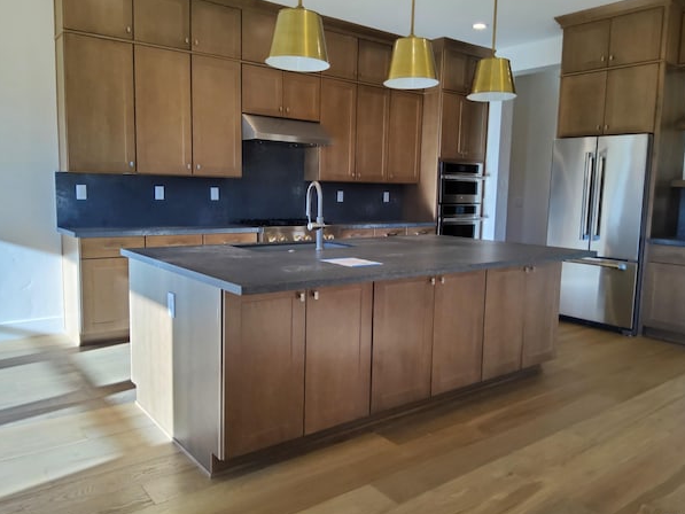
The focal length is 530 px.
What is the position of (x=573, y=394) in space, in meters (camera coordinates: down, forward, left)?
(0.85, 3.28, -1.42)

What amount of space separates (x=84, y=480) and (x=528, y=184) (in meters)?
6.79

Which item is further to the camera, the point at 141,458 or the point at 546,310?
the point at 546,310

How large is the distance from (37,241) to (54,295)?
46 centimetres

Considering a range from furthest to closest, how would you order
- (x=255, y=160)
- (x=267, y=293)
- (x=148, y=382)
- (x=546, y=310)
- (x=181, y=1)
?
(x=255, y=160), (x=181, y=1), (x=546, y=310), (x=148, y=382), (x=267, y=293)

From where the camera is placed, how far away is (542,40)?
5.74 m

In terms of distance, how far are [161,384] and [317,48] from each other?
1.78 metres

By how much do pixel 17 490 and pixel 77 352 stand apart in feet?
6.16

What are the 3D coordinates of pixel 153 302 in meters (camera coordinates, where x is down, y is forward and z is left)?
(0.22, 2.63, 0.94)

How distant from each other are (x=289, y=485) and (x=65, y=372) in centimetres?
203

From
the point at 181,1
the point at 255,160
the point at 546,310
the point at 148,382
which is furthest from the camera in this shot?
the point at 255,160

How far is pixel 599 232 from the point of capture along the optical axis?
482 cm

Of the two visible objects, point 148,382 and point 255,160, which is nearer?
point 148,382

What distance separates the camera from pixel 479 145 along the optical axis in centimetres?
623

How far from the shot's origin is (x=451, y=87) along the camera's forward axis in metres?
5.88

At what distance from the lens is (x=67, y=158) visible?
404 cm

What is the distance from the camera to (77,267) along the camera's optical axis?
155 inches

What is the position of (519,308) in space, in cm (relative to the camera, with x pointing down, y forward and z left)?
(32, 335, -112)

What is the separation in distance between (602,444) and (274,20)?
13.8 feet

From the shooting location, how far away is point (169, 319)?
2.49m

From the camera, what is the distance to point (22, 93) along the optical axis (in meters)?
4.10

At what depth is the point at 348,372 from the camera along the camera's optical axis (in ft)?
8.41

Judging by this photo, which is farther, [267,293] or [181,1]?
[181,1]
